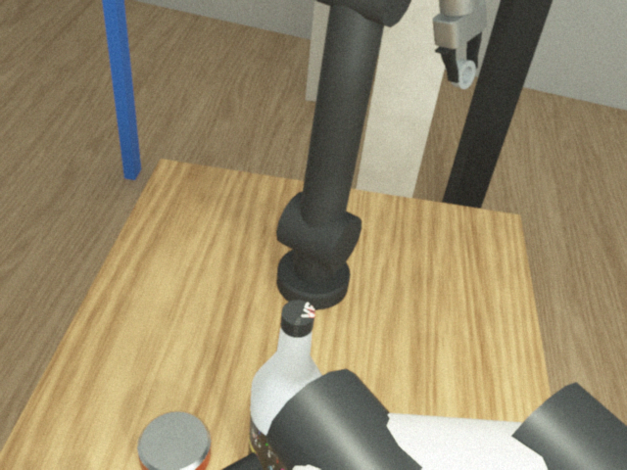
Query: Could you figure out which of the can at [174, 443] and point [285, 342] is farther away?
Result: the can at [174, 443]
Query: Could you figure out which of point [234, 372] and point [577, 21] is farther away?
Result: point [577, 21]
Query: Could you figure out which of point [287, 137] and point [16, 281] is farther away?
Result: point [287, 137]
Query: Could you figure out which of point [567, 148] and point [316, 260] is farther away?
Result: point [567, 148]
